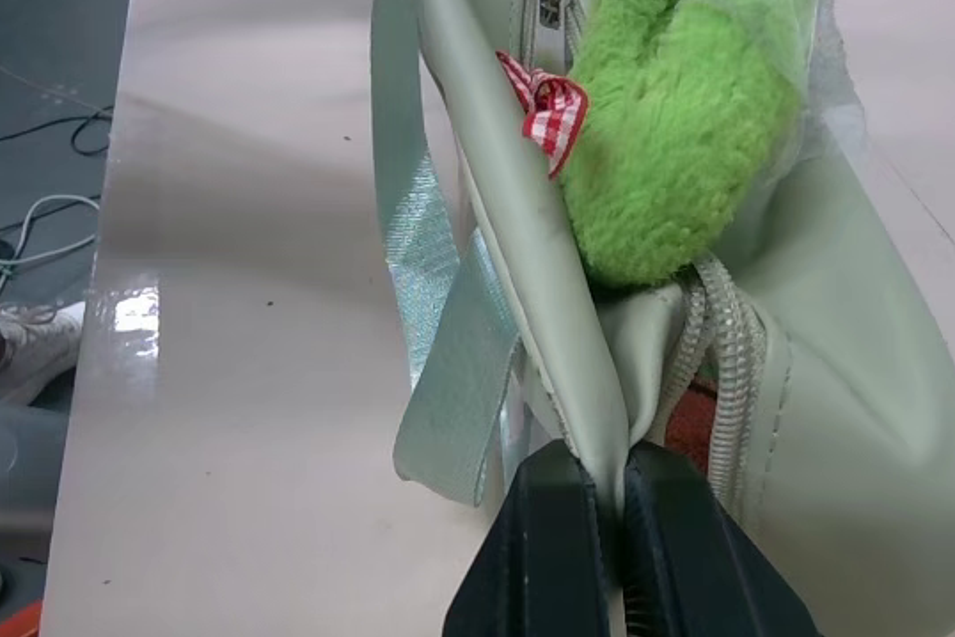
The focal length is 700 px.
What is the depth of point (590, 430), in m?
0.087
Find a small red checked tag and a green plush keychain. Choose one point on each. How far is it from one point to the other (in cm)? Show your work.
Small red checked tag: pixel (547, 105), depth ≈ 10.0 cm
Green plush keychain: pixel (655, 130), depth ≈ 9.6 cm
Difference in the image plane ≈ 1.6 cm
Depth difference = 10.0 − 9.6 = 0.4 cm
Distance = √(difference in the image plane² + depth difference²) = √(1.6² + 0.4²) = 1.6 cm
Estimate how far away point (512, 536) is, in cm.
7.5
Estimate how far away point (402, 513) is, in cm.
23.5
